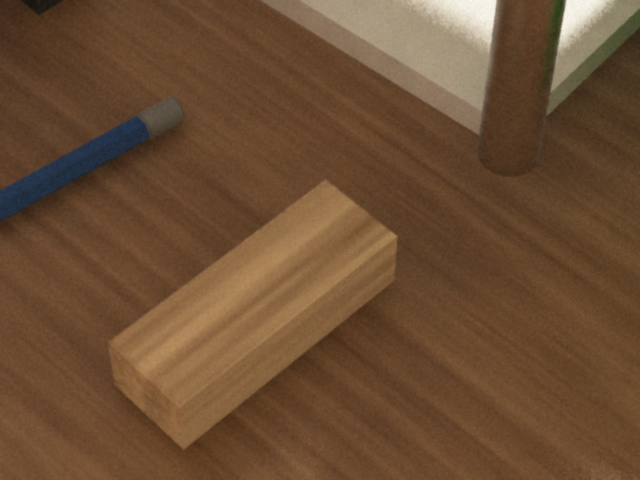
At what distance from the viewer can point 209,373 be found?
1.348 feet

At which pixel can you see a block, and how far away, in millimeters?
(252, 312), 422 millimeters

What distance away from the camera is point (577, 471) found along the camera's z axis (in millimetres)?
420

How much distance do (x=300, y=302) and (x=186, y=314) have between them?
0.029 metres

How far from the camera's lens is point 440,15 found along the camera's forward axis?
50.6 cm

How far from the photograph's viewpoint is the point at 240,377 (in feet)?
1.380

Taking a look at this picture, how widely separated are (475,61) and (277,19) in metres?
0.067

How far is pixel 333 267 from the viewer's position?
43.1cm

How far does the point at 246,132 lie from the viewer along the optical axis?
1.605ft

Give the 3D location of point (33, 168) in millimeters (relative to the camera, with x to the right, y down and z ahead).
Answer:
(-83, -21, 480)

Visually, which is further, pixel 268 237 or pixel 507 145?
pixel 507 145

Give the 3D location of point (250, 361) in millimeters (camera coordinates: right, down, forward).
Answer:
(-18, 31, 419)

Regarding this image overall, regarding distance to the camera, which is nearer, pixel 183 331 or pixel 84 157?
pixel 183 331

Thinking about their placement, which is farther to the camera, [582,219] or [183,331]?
[582,219]

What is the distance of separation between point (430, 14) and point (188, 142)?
85mm

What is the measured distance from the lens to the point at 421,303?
0.452m

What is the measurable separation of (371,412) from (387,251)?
0.143 feet

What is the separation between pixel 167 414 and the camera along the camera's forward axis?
16.34 inches
